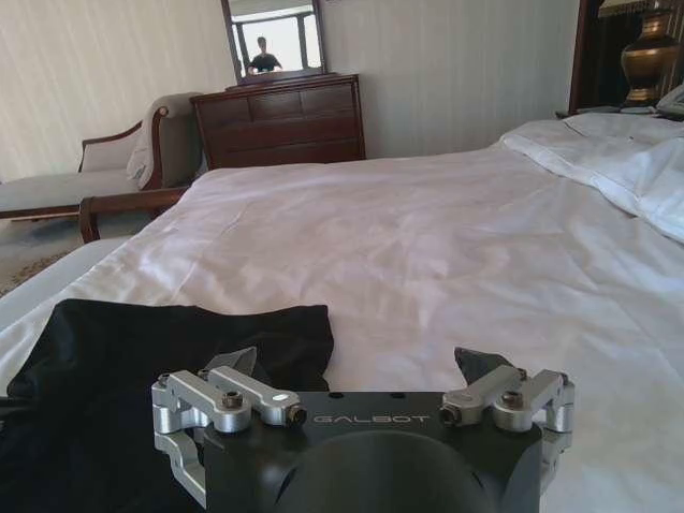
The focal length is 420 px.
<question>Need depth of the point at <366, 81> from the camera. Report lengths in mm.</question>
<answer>Roughly 3212 mm.</answer>
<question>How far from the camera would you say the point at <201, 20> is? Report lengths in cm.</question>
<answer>Its depth is about 309.0 cm.</answer>
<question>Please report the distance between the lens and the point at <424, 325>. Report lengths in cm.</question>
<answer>The point at <424, 325> sits about 53.8 cm away.</answer>
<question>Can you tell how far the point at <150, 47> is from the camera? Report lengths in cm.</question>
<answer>Somewhere near 318.1 cm.</answer>
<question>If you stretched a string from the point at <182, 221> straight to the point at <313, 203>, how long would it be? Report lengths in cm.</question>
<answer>~34.5 cm</answer>
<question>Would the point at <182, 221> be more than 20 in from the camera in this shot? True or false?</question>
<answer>True.</answer>
